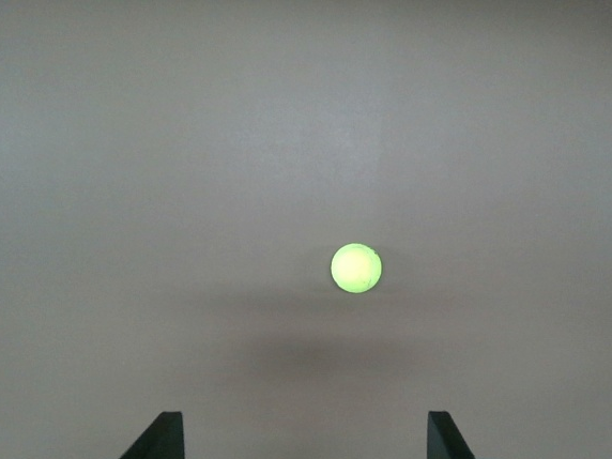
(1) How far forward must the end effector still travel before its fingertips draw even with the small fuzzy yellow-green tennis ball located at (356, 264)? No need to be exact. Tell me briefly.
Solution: Something like 37 centimetres.
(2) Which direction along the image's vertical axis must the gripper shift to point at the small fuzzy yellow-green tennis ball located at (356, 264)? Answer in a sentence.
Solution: The gripper should go up.
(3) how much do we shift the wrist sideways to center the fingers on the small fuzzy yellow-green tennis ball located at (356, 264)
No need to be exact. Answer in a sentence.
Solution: My estimate is 4 centimetres to the right.
